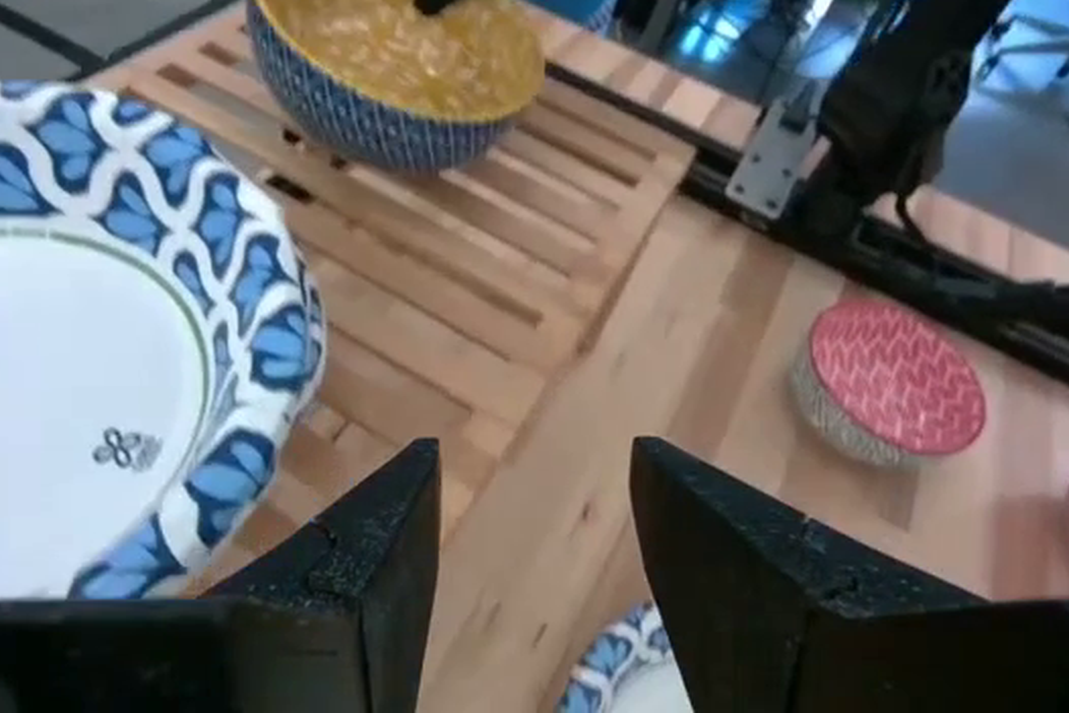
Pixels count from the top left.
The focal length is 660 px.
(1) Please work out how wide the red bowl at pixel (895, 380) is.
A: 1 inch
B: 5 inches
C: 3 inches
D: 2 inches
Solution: B
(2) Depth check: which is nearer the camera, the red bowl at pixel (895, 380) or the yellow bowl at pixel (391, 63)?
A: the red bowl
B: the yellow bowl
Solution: B
